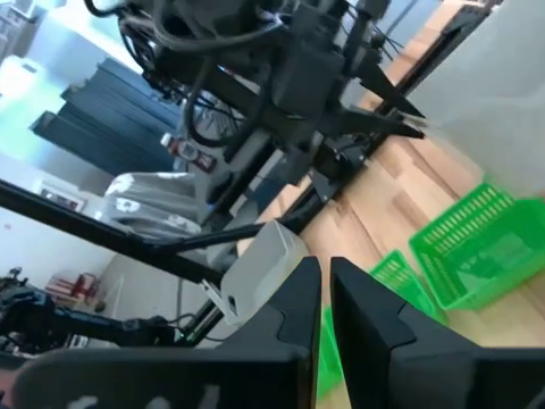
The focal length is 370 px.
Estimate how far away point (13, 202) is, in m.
0.61
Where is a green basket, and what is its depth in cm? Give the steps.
Location: (499, 236)
Endpoints: (463, 198), (517, 285)
Apparent size = √((517 - 463)² + (285 - 198)²) = 102 px
Actual size ≈ 11.7 cm
Depth = focal length × actual size / apparent size = 370 × 11.7 / 102 = 42.4 cm
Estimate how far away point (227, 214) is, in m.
1.13
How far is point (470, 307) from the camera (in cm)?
41.7
